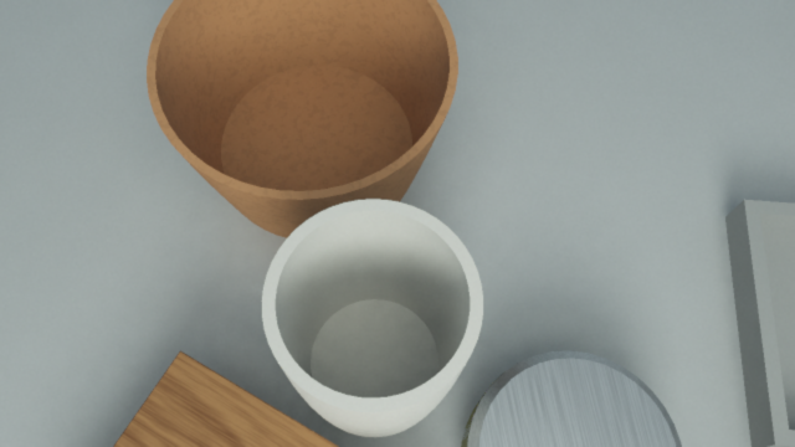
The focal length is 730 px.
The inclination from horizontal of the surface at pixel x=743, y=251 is 90°.
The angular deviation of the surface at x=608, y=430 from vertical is 90°.
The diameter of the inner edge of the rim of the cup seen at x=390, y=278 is 6 centimetres.
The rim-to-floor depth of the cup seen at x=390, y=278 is 9 centimetres.
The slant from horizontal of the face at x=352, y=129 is 0°.
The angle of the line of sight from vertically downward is 23°.
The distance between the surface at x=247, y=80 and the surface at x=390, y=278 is 14 centimetres.
